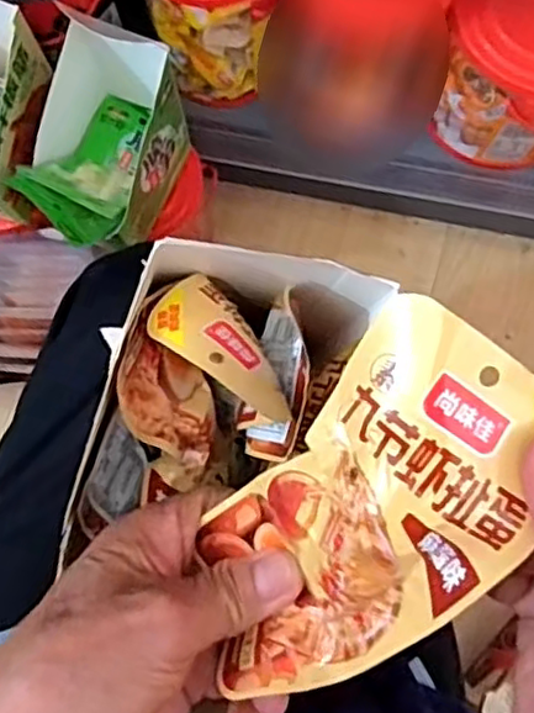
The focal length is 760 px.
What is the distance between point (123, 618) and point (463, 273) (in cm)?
75.7

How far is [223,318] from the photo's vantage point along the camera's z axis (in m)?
0.294

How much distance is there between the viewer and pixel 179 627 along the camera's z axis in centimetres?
24.4

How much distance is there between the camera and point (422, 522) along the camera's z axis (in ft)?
0.700

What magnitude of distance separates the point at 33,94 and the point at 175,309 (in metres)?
0.431

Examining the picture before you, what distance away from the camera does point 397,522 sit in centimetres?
21.5

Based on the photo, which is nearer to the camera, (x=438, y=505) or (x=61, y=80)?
(x=438, y=505)

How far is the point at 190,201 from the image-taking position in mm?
731

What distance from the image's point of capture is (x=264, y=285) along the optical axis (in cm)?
31.8

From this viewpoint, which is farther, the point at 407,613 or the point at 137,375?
the point at 137,375

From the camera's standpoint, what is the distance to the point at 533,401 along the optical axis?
8.40 inches

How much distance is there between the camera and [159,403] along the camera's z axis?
30.7 centimetres

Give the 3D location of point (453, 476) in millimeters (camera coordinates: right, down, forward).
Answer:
(50, 32, 210)

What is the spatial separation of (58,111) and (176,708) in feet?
1.580

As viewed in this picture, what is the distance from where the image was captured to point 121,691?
235 millimetres

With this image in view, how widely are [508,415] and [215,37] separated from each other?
52.8 centimetres

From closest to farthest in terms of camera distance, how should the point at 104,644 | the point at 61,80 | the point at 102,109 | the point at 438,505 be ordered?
1. the point at 438,505
2. the point at 104,644
3. the point at 61,80
4. the point at 102,109

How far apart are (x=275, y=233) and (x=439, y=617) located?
2.363ft

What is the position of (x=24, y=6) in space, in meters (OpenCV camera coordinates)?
(-0.196, -0.282, 0.587)

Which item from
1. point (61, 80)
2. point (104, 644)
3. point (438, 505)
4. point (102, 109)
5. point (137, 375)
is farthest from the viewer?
point (102, 109)

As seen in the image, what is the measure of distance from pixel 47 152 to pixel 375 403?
0.493m

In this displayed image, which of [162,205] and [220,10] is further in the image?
[162,205]

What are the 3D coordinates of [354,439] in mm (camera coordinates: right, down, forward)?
(25, 24, 221)
